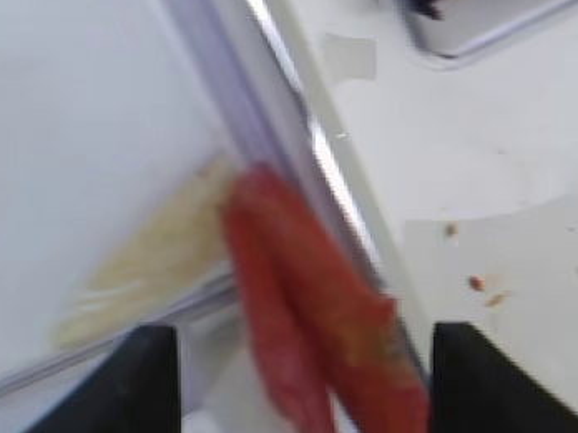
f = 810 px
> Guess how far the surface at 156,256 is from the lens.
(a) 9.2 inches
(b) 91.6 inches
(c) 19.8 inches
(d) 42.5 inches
a
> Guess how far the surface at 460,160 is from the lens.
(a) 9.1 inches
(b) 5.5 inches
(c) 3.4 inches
a
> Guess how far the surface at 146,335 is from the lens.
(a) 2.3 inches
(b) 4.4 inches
b
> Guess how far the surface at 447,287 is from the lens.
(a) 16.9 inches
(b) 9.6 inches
b
